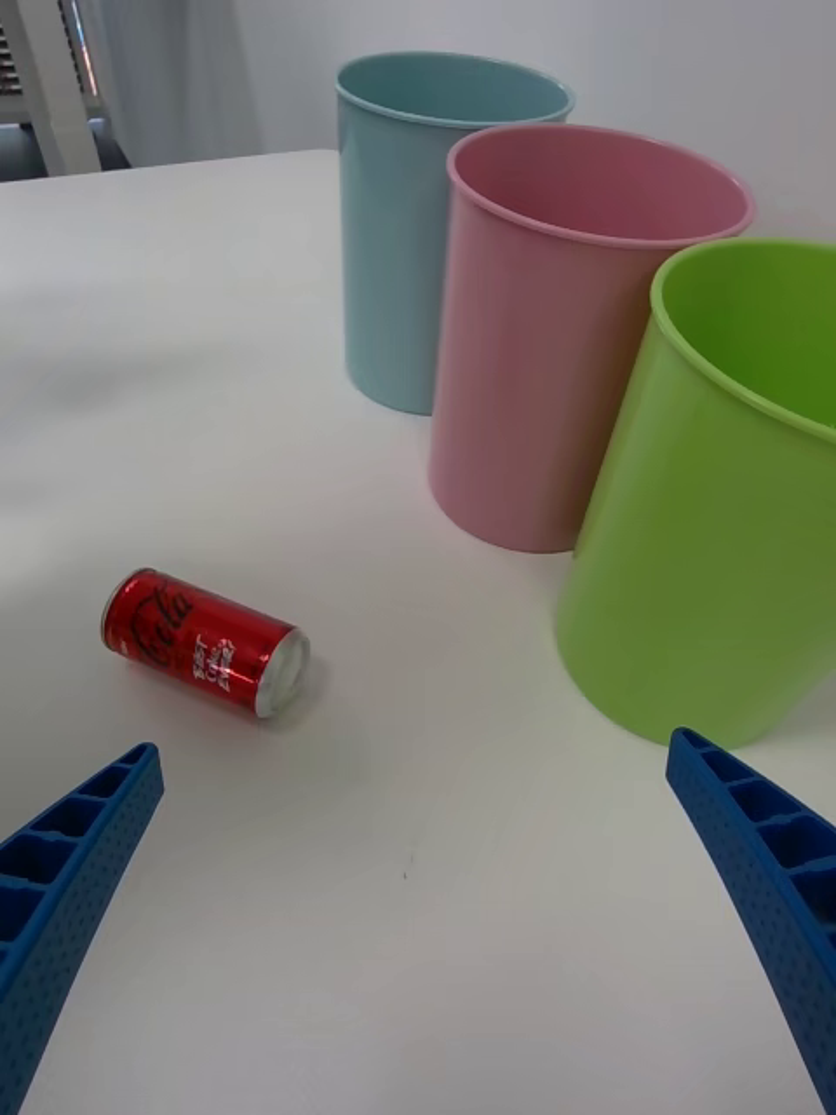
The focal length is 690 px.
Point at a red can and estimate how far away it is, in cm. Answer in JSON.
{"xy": [262, 664], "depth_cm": 34.8}
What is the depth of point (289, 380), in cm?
59.6
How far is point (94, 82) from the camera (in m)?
2.94
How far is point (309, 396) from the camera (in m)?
0.58
